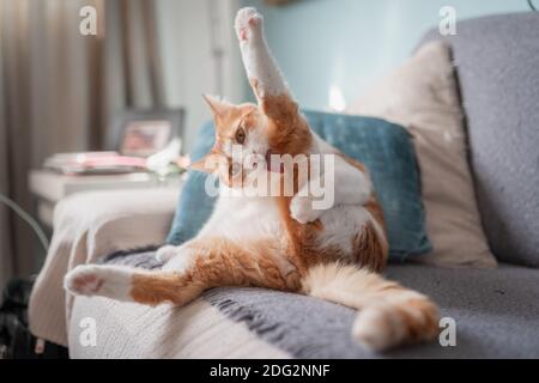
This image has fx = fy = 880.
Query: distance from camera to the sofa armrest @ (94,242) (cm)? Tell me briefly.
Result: Around 166 centimetres.
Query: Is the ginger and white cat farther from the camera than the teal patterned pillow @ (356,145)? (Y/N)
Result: N.
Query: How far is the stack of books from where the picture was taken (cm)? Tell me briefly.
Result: Estimated at 218 centimetres.
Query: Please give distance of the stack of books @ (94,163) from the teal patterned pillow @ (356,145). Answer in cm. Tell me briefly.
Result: roughly 76 centimetres
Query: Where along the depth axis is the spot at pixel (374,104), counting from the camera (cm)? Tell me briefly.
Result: Roughly 191 centimetres.
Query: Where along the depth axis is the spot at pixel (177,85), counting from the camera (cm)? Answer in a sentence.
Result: Its depth is about 277 centimetres.
